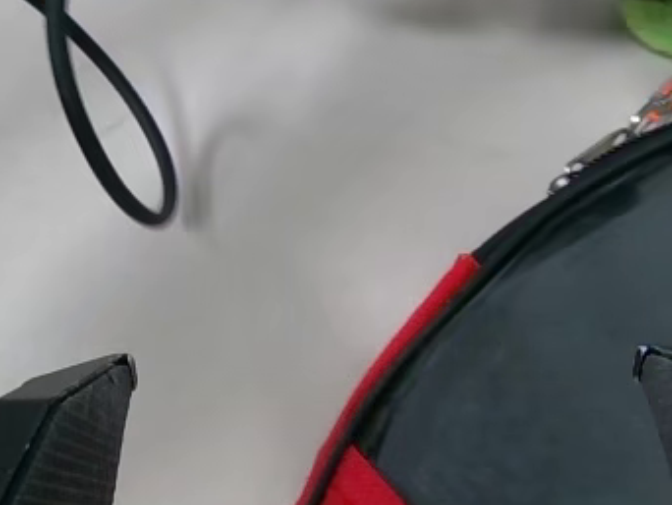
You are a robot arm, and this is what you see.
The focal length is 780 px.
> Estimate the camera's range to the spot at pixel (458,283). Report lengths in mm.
187 millimeters
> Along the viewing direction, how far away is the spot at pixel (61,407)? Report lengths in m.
0.077 meters
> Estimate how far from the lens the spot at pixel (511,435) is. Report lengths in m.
0.163 meters
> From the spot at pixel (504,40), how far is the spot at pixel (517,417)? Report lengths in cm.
13.4 centimeters
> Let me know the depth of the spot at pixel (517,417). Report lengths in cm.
16.5 centimeters
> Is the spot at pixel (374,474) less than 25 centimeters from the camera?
yes
